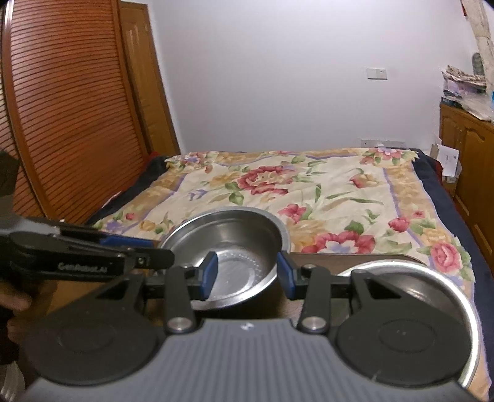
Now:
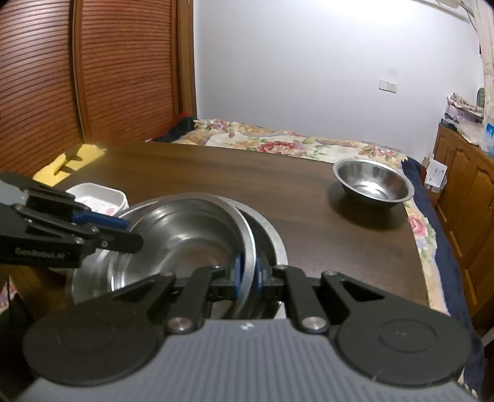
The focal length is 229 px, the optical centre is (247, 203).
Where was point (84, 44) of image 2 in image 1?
[20, 107]
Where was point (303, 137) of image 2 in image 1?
[292, 154]
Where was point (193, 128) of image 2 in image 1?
[165, 169]
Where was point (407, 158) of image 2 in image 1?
[417, 156]
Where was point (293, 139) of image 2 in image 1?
[280, 160]
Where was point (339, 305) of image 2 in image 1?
on the gripper
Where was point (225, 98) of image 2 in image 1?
[203, 123]
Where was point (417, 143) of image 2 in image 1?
[420, 130]
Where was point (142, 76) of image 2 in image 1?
[94, 124]
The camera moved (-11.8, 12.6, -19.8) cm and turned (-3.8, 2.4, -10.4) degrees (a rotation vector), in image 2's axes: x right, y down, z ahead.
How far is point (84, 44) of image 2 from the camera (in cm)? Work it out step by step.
Same point in image 1: (20, 107)
Lens distortion: too large to triangulate
Estimated depth ≈ 61.5 cm
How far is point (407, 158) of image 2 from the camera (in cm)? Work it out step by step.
Same point in image 1: (417, 156)
Lens distortion: too large to triangulate
Estimated depth ≈ 109.3 cm
